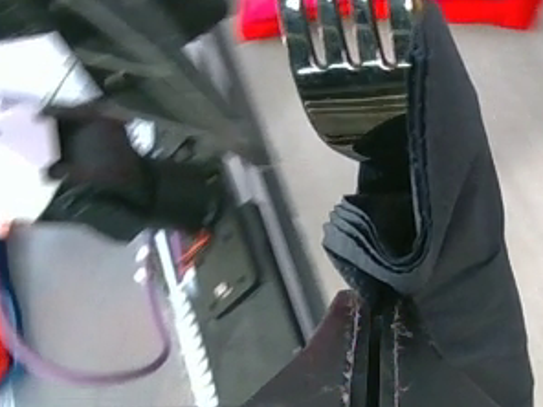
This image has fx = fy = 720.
Query: From this vantage point, how far off is the bunched napkin seen at (455, 261)?
Result: 136 millimetres.
Query: what is distance between point (116, 197) and the bunched napkin seen at (455, 261)
Result: 420 millimetres.
Query: What is the depth value of point (136, 389)?
Result: 682 millimetres.
Query: How far into the scene is point (199, 268), counting from the camera?
Result: 613 millimetres.
Query: Need to know the nearer one: point (362, 301) or point (123, 219).
Result: Point (362, 301).
Query: Camera-to-point (116, 197) range?
Result: 530 millimetres.
Query: distance camera point (285, 378)
Result: 96 millimetres.
Query: What's the camera's distance to point (219, 160)?
Result: 614 millimetres.
